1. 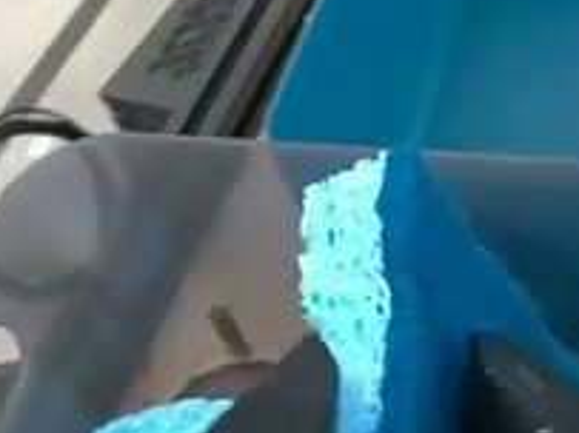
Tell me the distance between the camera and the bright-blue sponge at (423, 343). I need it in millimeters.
Approx. 95 mm
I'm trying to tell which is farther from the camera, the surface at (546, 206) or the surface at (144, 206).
The surface at (144, 206)
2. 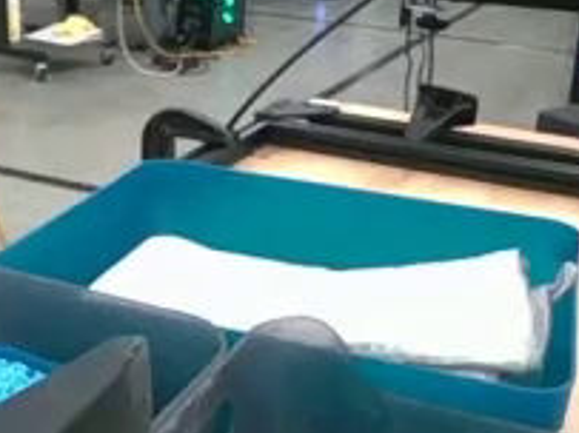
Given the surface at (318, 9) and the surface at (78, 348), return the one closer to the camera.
The surface at (78, 348)
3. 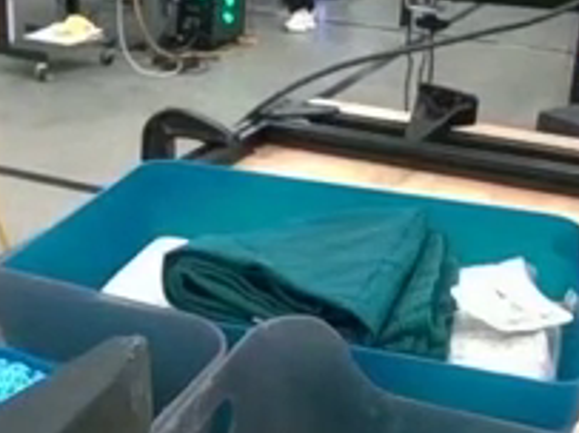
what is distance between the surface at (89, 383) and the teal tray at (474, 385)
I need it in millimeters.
Approx. 267 mm
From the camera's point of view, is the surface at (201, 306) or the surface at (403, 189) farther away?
The surface at (403, 189)
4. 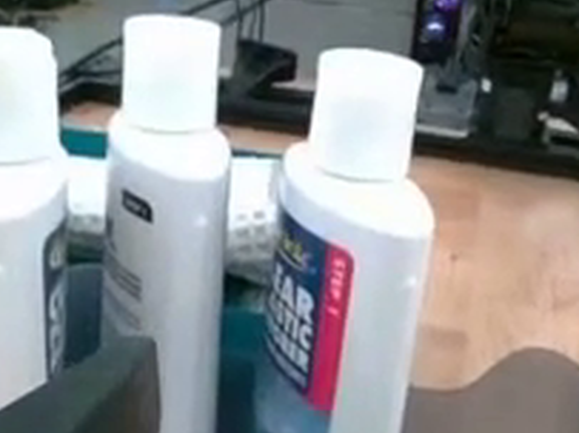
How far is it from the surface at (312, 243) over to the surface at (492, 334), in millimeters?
Approx. 285 mm
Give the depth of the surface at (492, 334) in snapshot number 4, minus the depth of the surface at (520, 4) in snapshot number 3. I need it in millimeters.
-647 mm
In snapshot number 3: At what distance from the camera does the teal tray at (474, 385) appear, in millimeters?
Approx. 339 mm
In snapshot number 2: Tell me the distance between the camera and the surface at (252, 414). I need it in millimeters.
Approx. 337 mm
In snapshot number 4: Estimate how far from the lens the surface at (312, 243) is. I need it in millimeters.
Approx. 227 mm
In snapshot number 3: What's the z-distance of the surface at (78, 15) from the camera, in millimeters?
Approx. 4758 mm
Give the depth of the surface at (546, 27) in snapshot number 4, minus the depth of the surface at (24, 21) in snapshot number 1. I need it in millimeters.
-1277 mm
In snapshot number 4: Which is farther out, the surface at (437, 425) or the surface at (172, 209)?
The surface at (437, 425)
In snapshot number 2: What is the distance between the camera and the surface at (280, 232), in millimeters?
Approx. 533 mm
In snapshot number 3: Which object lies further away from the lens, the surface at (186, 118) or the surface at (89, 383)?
The surface at (186, 118)
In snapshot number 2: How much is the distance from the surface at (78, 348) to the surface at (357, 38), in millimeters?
Approx. 4731 mm
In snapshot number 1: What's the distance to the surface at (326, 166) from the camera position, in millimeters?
Approx. 187 mm
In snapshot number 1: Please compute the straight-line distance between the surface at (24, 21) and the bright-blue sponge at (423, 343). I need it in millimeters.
Approx. 2010 mm
